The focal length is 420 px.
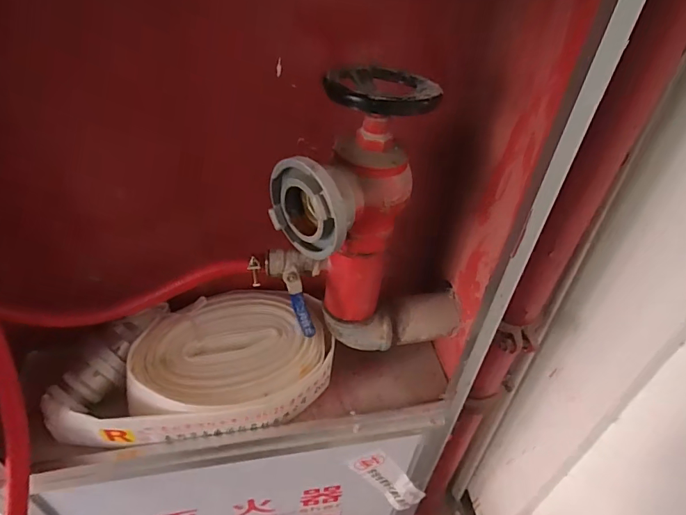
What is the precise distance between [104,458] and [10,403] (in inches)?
5.90

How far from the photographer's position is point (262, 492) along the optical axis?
1.078 meters

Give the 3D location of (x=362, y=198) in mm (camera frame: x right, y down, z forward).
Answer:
(21, -62, 449)

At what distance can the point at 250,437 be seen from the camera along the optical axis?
62.8cm

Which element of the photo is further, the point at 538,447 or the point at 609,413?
the point at 538,447

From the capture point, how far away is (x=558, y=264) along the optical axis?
2.000 feet

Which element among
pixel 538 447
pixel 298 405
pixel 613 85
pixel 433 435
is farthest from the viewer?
pixel 538 447

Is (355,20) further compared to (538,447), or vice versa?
(538,447)

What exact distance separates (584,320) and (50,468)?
0.843m

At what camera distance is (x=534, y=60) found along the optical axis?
0.449 meters

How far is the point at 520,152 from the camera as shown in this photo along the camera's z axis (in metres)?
0.484

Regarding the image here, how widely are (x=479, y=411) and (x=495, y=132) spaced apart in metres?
0.582

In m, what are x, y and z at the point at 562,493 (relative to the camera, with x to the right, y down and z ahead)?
(0.451, 0.486, 0.872)

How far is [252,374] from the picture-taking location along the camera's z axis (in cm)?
60.7

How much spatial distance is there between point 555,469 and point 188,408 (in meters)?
0.753

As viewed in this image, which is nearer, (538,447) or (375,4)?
(375,4)

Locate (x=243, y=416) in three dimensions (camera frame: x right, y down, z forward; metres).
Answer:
(-0.138, 0.222, 0.591)

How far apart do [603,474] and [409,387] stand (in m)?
0.399

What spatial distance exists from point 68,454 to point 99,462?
0.042 m

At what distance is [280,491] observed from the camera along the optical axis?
107.7cm

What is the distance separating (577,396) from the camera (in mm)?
783

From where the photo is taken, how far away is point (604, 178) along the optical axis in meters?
0.520

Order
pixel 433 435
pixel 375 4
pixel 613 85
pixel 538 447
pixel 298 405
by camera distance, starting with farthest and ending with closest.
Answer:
1. pixel 538 447
2. pixel 433 435
3. pixel 298 405
4. pixel 375 4
5. pixel 613 85
